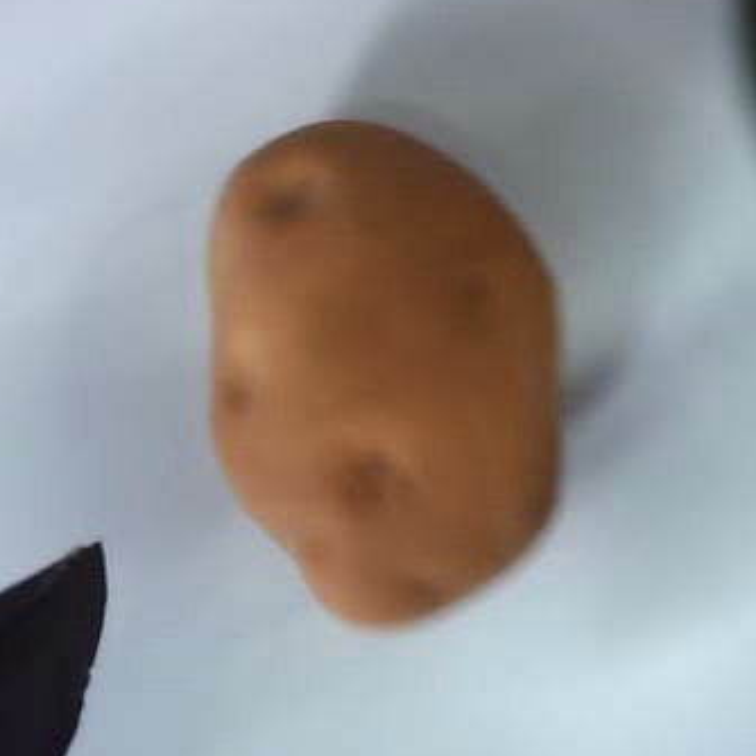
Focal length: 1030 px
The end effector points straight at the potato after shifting 10 mm left and 24 mm up.
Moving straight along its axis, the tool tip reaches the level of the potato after 35 mm.
